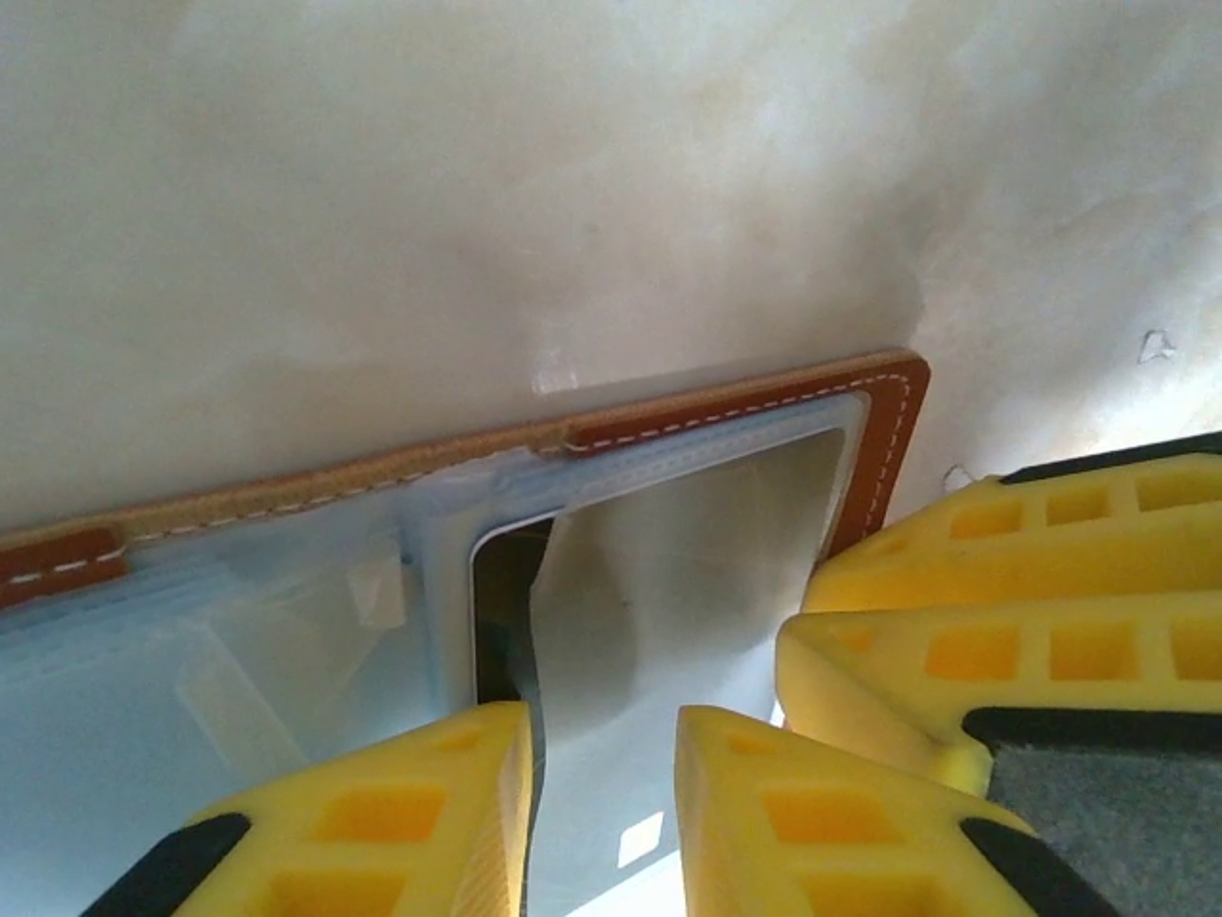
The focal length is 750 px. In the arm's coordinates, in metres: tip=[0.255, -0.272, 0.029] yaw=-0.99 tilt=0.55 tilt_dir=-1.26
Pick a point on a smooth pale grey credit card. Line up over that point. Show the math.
Smooth pale grey credit card: pixel (669, 574)
Going straight down, the gripper lands at: (581, 705)
Error right in the picture ≈ 0.013 m
Error up in the picture ≈ 0.016 m
Picture right, in the arm's axes = (cos(yaw), sin(yaw)) = (cos(-0.99), sin(-0.99)) = (0.549, -0.836)
Picture up, in the arm's axes = (-sin(yaw), cos(yaw)) = (0.836, 0.549)
Move = error right * picture right + error up * picture up = 0.013 * (0.549, -0.836) + 0.016 * (0.836, 0.549) = (0.021, -0.002) m
Goal = tip + move = (0.255, -0.272) + (0.021, -0.002) = (0.276, -0.274) m
Length of the move = sqrt(0.021^2 + (-0.002)^2) = 0.021 m
Lined up to begin with (within 0.02 m)? 0.021 >= 0.02, so no
